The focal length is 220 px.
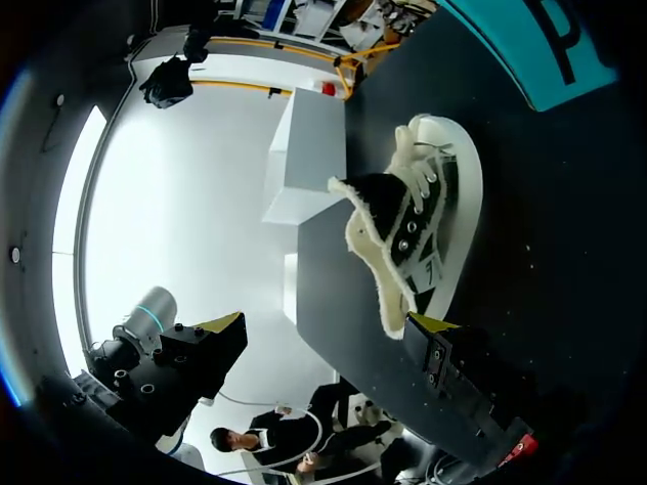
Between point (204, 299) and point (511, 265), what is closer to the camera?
point (511, 265)

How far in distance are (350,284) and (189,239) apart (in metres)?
1.382

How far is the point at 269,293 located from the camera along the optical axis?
1.559 meters

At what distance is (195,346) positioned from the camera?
63 mm

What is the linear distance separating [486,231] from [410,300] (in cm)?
10.7

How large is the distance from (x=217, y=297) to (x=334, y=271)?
1251mm

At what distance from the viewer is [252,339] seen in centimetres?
148.0

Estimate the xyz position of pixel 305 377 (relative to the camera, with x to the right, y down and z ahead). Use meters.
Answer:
(-0.160, 1.171, 1.620)

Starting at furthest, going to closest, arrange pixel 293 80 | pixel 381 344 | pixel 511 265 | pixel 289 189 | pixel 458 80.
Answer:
pixel 293 80
pixel 289 189
pixel 381 344
pixel 458 80
pixel 511 265

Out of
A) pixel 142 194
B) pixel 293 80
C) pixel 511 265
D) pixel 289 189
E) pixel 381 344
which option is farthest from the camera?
pixel 293 80

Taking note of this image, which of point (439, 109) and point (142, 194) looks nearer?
point (439, 109)

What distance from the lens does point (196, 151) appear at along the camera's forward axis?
138.7cm

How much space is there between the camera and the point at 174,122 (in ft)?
4.310

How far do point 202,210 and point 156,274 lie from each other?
0.606 meters

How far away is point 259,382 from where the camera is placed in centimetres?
146.6

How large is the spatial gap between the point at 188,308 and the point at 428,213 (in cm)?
164.8

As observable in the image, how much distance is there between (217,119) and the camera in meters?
1.455

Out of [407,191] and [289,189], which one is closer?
[407,191]

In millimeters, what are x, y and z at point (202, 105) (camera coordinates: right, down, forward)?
(-1074, -1200, 1405)

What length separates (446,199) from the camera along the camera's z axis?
17.7cm

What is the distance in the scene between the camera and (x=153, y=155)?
124.4 centimetres

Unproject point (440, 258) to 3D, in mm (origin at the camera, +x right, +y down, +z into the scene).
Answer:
(112, 15, 186)

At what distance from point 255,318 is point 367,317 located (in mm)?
1357
